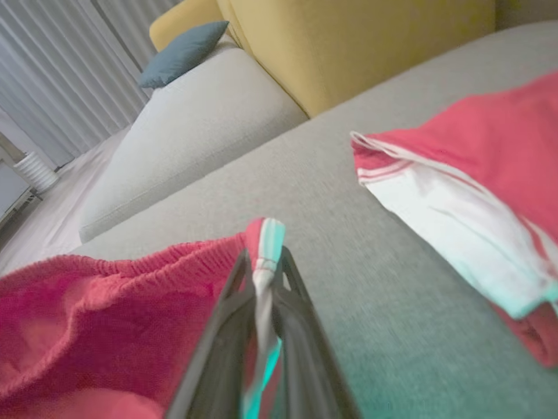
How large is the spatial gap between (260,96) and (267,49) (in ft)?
0.53

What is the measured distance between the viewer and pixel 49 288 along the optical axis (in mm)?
134

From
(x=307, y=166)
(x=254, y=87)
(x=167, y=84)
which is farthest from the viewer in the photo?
(x=167, y=84)

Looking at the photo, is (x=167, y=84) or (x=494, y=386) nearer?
(x=494, y=386)

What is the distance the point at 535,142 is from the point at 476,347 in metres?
0.10

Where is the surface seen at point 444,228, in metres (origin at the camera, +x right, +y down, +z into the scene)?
(0.082, 0.010, 0.145)

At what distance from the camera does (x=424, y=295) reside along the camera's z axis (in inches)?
5.63

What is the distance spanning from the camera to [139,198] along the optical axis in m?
0.56

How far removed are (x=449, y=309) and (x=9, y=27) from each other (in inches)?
168.78

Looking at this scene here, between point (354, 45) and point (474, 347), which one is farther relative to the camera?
point (354, 45)

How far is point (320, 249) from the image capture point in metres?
0.19

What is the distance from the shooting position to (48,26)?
9.257ft

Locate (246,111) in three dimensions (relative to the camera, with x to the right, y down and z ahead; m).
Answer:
(-0.067, -0.197, 0.591)

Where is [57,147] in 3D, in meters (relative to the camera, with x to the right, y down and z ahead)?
(-2.775, -0.783, 3.438)

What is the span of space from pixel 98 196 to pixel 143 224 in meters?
0.36

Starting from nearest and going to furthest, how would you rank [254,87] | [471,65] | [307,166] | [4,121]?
[307,166]
[471,65]
[254,87]
[4,121]

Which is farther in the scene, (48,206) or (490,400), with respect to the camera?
(48,206)

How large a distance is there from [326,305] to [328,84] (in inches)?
16.27

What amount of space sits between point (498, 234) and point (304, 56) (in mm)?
430

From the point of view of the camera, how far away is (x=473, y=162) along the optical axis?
0.514ft

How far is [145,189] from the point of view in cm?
56.5

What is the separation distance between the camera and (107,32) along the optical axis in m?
2.96

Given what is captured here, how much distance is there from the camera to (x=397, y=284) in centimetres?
15.2
